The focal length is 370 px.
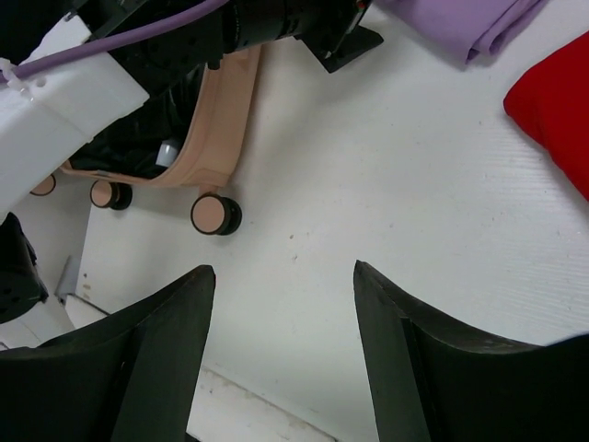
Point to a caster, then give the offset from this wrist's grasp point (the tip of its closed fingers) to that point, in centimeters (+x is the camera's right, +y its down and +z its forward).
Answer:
(216, 215), offset (-9.7, -3.0, 32.1)

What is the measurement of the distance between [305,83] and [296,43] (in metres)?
0.063

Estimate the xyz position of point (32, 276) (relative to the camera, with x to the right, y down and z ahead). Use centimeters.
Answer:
(-22.4, 4.5, 30.5)

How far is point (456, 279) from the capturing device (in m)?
0.344

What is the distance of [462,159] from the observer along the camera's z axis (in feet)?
1.156

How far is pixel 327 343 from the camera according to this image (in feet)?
1.358

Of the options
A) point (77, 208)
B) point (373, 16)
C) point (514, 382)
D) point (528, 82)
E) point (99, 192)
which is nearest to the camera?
point (514, 382)

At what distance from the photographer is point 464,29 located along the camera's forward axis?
1.099 feet

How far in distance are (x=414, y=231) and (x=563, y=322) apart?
0.145 m

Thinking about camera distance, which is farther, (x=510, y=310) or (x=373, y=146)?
(x=373, y=146)

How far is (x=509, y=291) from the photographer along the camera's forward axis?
0.318m

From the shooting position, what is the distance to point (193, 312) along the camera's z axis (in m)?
0.118

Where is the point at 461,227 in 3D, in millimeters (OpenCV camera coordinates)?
(158, 4, 346)

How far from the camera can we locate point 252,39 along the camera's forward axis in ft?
0.952

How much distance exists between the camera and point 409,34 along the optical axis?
398mm

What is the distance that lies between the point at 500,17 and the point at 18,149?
0.396m

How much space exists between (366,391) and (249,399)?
0.547ft

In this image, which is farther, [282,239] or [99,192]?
[99,192]
